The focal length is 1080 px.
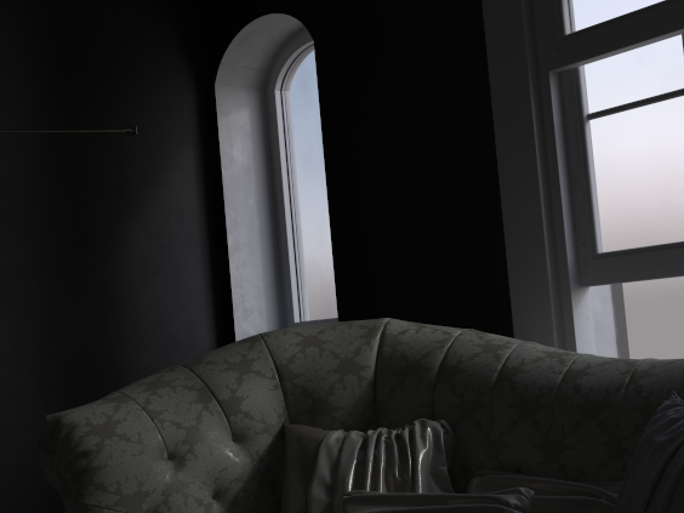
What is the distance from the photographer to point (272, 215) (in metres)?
5.53

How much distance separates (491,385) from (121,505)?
3.55ft

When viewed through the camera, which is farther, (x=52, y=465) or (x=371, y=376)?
(x=371, y=376)

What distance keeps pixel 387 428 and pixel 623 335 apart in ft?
3.67

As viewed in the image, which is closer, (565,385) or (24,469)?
(565,385)

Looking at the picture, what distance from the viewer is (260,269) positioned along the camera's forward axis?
5.44 metres

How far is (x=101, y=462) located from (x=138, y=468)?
0.11 metres

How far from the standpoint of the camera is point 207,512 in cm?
305

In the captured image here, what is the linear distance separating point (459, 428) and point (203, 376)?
78 cm

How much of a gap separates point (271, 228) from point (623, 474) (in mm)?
3136

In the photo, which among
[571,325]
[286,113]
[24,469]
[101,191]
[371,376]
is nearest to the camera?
[371,376]

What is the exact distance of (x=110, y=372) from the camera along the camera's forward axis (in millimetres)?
4966

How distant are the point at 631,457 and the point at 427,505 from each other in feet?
1.68

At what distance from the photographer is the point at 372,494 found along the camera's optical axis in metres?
2.76

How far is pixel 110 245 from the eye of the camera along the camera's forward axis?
16.5 feet

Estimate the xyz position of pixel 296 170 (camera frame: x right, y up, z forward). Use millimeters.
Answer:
(-231, 435, 5447)

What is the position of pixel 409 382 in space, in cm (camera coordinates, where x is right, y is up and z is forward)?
(20, -38, 321)

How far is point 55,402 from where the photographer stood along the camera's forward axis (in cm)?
478

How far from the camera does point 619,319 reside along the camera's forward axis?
3884 mm

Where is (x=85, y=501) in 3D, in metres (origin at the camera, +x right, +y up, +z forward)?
(-0.69, -0.66, 2.89)

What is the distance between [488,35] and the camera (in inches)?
148

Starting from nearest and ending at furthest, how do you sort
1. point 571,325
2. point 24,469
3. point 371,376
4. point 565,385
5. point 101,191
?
1. point 565,385
2. point 371,376
3. point 571,325
4. point 24,469
5. point 101,191

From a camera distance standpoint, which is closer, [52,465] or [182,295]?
[52,465]
